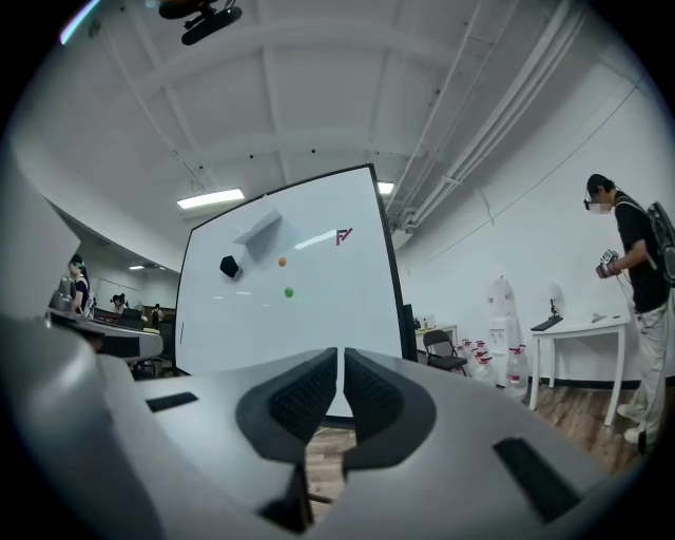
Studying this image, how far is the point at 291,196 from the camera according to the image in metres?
0.675

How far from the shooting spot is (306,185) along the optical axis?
0.673 m

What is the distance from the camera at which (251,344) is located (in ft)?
1.694

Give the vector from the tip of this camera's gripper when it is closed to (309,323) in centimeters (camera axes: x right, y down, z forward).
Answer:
(-8.7, 11.7, 38.0)

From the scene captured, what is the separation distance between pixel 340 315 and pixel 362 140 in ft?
9.804

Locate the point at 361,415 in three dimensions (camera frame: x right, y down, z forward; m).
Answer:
(0.014, 0.091, 0.079)

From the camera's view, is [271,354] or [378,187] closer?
[271,354]

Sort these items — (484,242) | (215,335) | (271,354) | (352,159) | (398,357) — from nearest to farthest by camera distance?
(398,357) → (271,354) → (215,335) → (484,242) → (352,159)

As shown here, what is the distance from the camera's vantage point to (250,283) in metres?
0.594

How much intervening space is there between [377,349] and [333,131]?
2.991 meters

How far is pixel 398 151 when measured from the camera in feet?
8.014

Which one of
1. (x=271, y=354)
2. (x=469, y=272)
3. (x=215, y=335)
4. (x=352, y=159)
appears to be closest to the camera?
(x=271, y=354)

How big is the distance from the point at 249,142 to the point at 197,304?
2829 millimetres

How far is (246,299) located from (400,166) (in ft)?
11.378

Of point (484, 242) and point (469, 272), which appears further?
point (469, 272)

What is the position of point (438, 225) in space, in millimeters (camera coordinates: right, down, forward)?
(2128, -961, 3052)

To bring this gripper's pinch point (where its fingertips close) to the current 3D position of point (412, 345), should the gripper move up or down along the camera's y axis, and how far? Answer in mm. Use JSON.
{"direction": "down", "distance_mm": 152}

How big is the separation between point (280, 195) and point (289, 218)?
173 mm

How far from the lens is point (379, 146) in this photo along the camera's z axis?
7.763 ft

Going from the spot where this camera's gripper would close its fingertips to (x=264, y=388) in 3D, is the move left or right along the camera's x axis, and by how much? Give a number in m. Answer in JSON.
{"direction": "left", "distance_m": 0.025}

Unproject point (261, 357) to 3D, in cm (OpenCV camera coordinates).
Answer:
(-27.8, 31.0, 49.2)

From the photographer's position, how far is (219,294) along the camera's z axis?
0.626 metres

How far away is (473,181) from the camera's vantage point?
200.7 cm

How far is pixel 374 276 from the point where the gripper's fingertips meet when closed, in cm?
38.9

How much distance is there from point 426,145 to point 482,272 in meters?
2.292

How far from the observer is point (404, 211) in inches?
126.86

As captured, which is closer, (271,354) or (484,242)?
(271,354)
